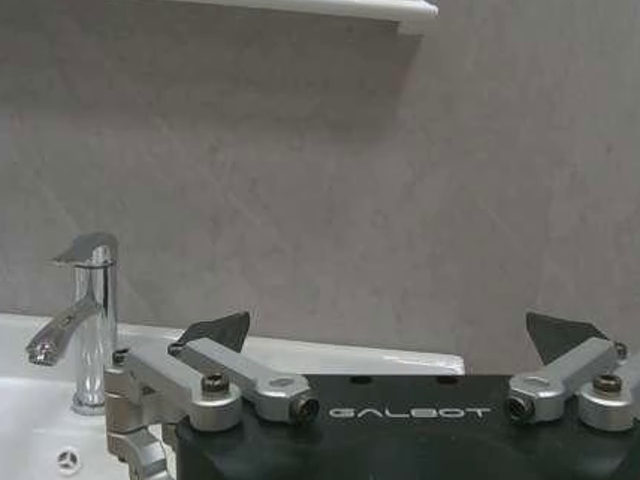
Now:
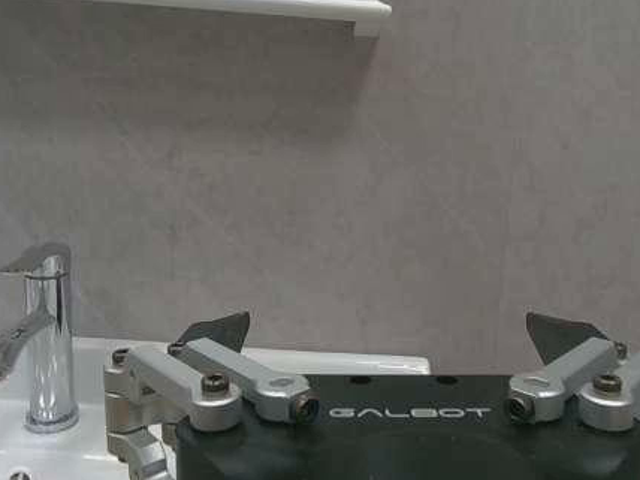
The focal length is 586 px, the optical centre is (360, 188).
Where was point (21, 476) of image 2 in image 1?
[69, 455]
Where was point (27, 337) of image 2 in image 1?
[77, 323]
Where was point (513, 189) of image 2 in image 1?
[554, 190]
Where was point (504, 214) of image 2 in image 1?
[544, 215]
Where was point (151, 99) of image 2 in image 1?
[196, 94]
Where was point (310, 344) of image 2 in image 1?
[346, 338]
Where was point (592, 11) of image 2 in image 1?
out of view
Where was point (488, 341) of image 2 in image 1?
[523, 342]
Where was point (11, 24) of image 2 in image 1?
[63, 19]
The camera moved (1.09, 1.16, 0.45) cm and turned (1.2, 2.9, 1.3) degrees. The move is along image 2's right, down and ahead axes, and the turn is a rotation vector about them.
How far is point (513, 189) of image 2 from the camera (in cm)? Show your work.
Same point in image 1: (554, 190)
Lens distortion: small
Without the rotation = (554, 190) rotated by (-1.2, -2.9, -1.3) degrees = (522, 198)
Parallax in x = 522 - 513 = 9 px, too small to triangulate
Depth: about 67.4 cm
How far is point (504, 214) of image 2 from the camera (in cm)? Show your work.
Same point in image 1: (544, 215)
Lens distortion: small
Without the rotation = (544, 215) rotated by (-1.2, -2.9, -1.3) degrees = (513, 223)
Parallax in x = 513 - 504 = 9 px, too small to triangulate
Depth: about 67.7 cm
